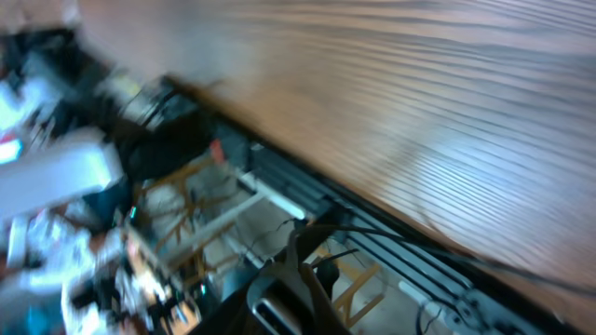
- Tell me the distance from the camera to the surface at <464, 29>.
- 21.2 centimetres
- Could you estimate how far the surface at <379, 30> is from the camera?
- 25.3 centimetres
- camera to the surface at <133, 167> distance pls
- 37.2 centimetres
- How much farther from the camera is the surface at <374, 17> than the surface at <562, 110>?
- 5.6 centimetres
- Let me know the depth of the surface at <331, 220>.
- 35.8 centimetres
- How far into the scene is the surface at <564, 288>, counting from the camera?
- 24.2 centimetres
